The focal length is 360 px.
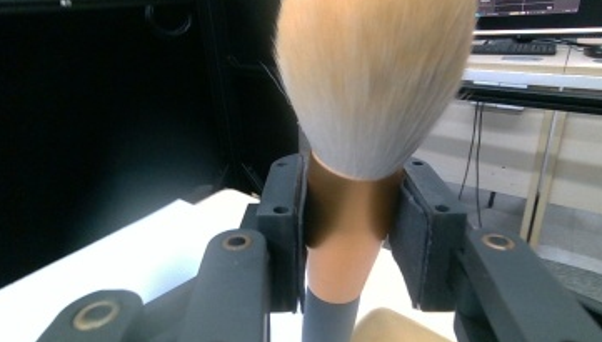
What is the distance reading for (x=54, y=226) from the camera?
1.256 m

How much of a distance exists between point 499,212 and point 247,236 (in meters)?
1.815

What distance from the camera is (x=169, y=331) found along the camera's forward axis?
6.3cm

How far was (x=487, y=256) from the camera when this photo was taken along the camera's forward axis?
2.51 inches

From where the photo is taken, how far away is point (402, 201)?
3.47 inches

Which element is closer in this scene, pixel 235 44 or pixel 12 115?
pixel 12 115

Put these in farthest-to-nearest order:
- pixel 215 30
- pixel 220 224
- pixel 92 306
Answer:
pixel 215 30, pixel 220 224, pixel 92 306

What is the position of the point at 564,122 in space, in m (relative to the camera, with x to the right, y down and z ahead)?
(0.875, -0.161, 1.153)

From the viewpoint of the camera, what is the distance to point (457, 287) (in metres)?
0.072

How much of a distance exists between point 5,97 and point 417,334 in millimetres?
1281

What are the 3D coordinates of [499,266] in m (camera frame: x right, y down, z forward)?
(0.034, 0.016, 0.061)

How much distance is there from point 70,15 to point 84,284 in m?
1.034

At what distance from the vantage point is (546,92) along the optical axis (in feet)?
2.753

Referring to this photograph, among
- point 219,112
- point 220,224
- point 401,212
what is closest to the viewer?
point 401,212

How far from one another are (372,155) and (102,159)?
4.729ft

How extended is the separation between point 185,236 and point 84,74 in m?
0.959

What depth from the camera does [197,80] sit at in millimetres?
1574

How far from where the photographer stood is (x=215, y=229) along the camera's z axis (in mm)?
558

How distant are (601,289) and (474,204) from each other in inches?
20.61

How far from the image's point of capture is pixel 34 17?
108.0cm

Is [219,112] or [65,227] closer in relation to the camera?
[65,227]

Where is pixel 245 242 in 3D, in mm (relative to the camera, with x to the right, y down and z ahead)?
(-10, 14, 71)
